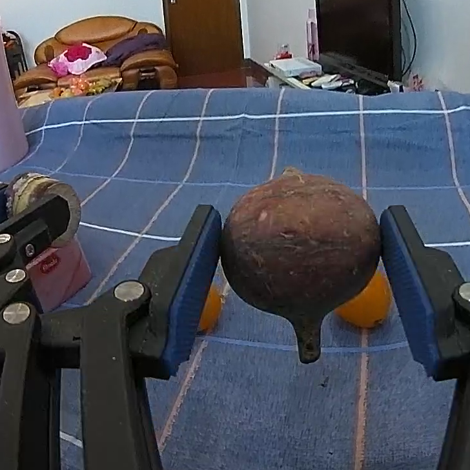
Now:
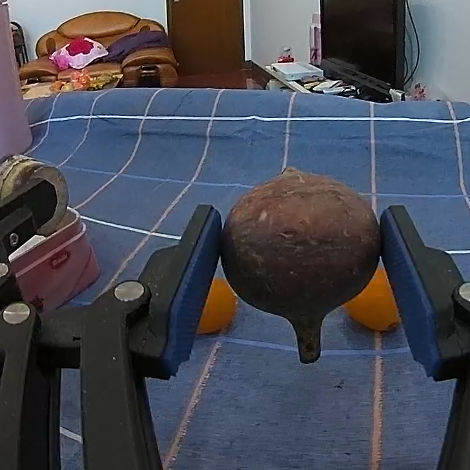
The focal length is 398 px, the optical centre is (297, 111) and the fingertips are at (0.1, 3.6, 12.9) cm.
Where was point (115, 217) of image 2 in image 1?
[109, 220]
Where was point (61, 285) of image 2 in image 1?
[52, 287]
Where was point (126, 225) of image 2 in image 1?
[117, 228]
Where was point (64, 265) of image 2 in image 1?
[54, 268]
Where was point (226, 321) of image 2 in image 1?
[213, 321]
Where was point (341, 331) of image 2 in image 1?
[328, 328]
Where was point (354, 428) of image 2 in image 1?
[337, 426]
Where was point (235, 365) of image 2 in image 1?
[221, 364]
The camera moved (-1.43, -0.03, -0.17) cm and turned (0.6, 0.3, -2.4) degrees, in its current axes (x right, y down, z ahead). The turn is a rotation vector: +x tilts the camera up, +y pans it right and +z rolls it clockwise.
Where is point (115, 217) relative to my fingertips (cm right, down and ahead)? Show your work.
In image 1: (109, 220)
Lens distortion: too large to triangulate
Estimated depth ≈ 31.6 cm
Right of the camera ≈ -16.0 cm
Down from the camera ≈ 9.4 cm
Offset = (right, down, depth) - fingertips = (-16.0, 9.4, 31.6) - (0.1, 3.6, 12.9) = (-16.1, 5.8, 18.7) cm
Is that point where the fingertips would close? no
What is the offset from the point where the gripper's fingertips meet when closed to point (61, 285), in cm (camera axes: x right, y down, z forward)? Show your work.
In image 1: (52, 287)
Lens distortion: too large to triangulate
Estimated depth ≈ 20.7 cm
Right of the camera ≈ -15.4 cm
Down from the camera ≈ 11.3 cm
Offset = (right, down, depth) - fingertips = (-15.4, 11.3, 20.7) - (0.1, 3.6, 12.9) = (-15.5, 7.7, 7.8) cm
Is that point where the fingertips would close? no
